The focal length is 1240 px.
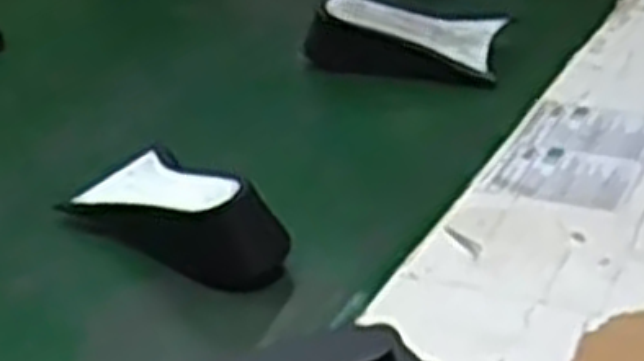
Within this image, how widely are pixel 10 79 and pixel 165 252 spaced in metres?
0.352

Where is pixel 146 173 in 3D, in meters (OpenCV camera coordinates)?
(-0.112, -0.004, 0.783)

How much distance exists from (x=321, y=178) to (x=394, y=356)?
0.480m

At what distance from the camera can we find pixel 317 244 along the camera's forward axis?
2.565 feet

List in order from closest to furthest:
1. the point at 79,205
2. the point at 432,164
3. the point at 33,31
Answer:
the point at 79,205 → the point at 432,164 → the point at 33,31

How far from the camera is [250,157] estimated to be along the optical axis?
2.956ft

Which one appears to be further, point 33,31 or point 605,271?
point 33,31

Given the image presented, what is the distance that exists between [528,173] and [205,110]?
0.271m

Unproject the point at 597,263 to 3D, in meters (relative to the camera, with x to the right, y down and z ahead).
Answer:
(0.150, 0.046, 0.686)

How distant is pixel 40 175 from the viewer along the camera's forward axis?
33.67 inches

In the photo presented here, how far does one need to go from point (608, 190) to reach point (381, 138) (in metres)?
0.199

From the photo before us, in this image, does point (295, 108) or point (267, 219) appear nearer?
point (267, 219)

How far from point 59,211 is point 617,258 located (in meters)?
0.345

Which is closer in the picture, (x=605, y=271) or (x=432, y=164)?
(x=605, y=271)

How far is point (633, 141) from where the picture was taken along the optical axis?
2.703 ft

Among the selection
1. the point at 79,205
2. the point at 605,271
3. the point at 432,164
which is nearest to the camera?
the point at 605,271

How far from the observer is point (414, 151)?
35.09 inches

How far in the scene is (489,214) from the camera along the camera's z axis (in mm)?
736

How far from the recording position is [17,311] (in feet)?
2.282

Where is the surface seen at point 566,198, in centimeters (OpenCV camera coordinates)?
(14.7, 1.1, 75.3)

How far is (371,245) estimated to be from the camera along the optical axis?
764 millimetres

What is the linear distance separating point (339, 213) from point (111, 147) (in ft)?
0.588

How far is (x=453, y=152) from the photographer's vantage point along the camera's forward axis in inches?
35.19
